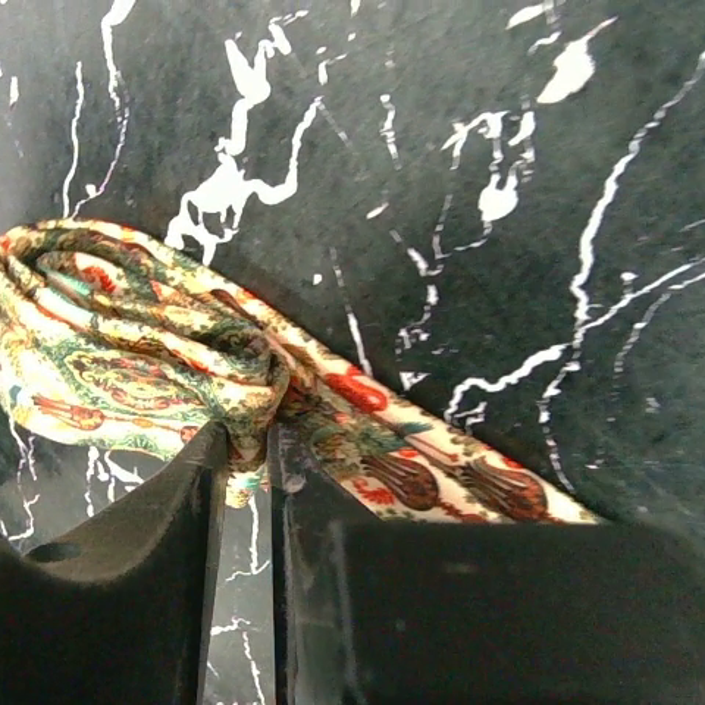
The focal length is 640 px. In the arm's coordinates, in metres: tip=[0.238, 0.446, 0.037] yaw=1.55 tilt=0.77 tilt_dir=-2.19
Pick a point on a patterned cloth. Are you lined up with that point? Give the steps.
Patterned cloth: at (144, 351)
Where the gripper would land if it went straight down: (243, 434)
Gap right in the image ≈ -0.019 m
Gap up in the image ≈ 0.020 m
Image right, in the arm's axes = (cos(yaw), sin(yaw)) = (cos(1.55), sin(1.55)) = (0.021, 1.000)
Image up, in the arm's axes = (-sin(yaw), cos(yaw)) = (-1.000, 0.021)
Move = gap right * image right + gap up * image up = -0.019 * (0.021, 1.000) + 0.020 * (-1.000, 0.021) = (-0.020, -0.019) m
Goal = tip + move = (0.238, 0.446) + (-0.020, -0.019) = (0.218, 0.427) m
Distance to move = sqrt((-0.020)^2 + (-0.019)^2) = 0.028 m
Lined up (within 0.02 m)? 0.028 >= 0.02, so no
